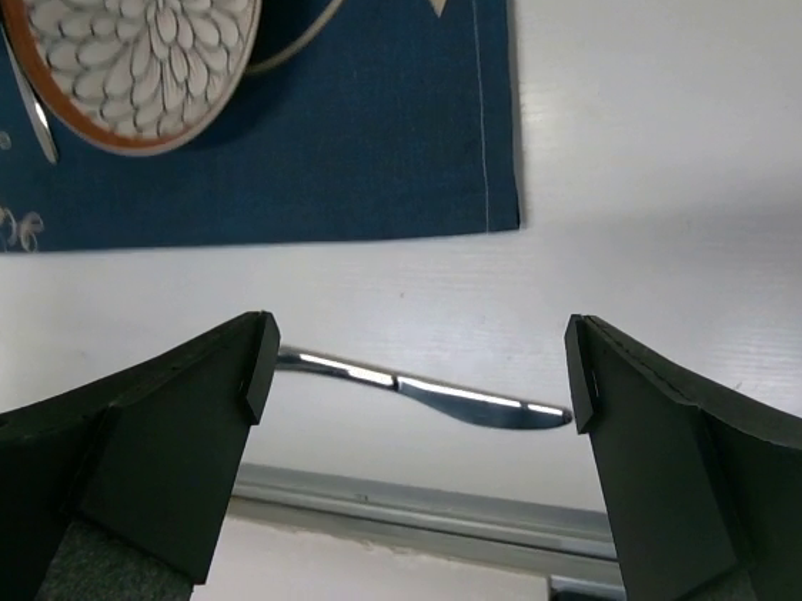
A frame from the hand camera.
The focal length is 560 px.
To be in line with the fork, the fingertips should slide 30.3 centimetres left.
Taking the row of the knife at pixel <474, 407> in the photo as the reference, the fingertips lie above it.
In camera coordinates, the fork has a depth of 42.3 centimetres.
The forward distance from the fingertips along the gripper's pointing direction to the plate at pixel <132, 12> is 27.1 centimetres.
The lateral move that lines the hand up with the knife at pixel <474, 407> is 2.6 centimetres right.
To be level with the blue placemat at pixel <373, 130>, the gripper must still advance 18.3 centimetres.
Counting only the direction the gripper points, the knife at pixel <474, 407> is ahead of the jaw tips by 7.0 centimetres.
